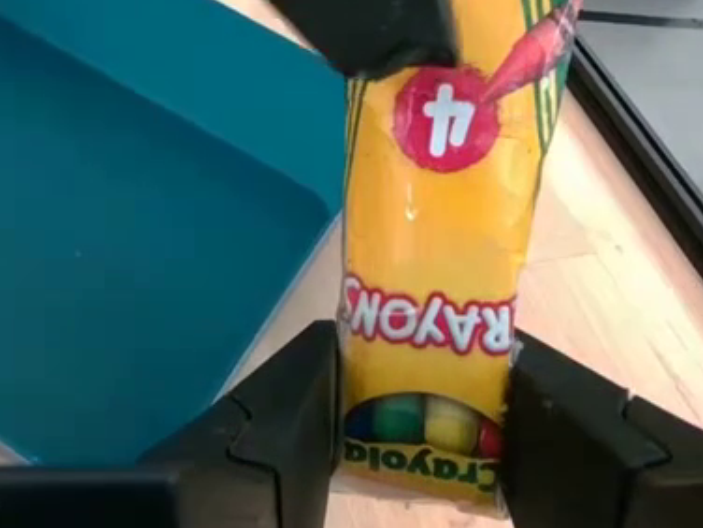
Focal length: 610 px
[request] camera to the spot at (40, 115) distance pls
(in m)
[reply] 0.279 meters from the camera.
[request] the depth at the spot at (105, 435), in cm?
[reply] 21.1 centimeters from the camera.
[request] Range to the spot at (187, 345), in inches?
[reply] Maybe 9.3 inches.
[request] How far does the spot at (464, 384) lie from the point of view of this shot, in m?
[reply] Its depth is about 0.086 meters.
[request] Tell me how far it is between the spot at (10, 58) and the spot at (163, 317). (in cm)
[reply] It's about 16.3 centimeters.
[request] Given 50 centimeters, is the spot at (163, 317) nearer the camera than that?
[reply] yes
